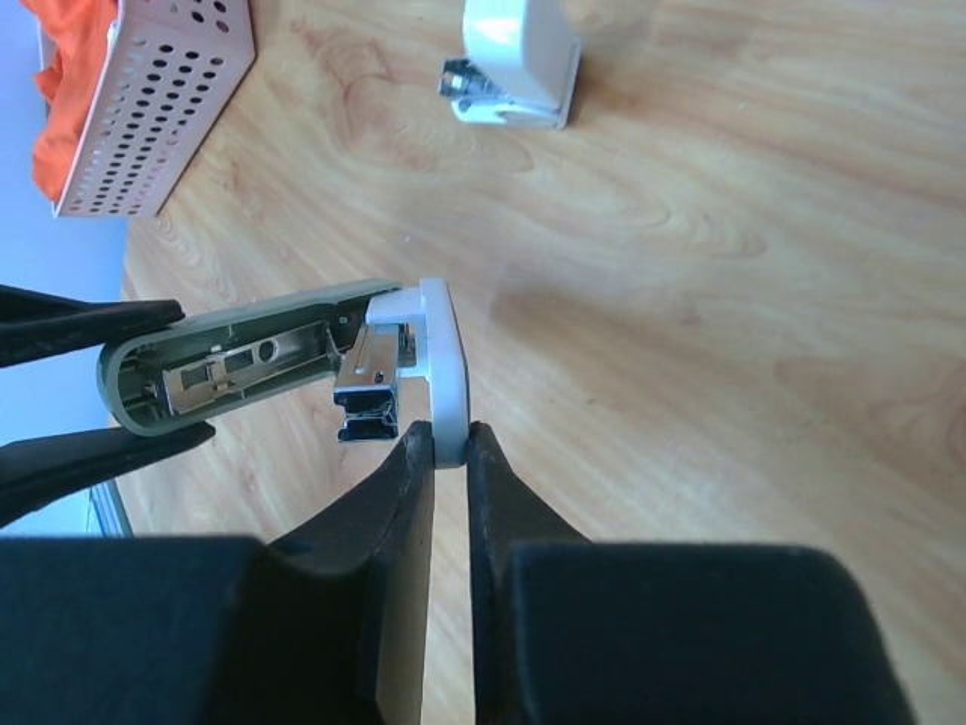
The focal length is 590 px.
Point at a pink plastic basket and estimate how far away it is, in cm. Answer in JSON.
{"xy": [178, 56], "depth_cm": 37.7}
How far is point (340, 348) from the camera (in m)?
0.197
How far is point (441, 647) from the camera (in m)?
0.104
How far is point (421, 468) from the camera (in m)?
0.111
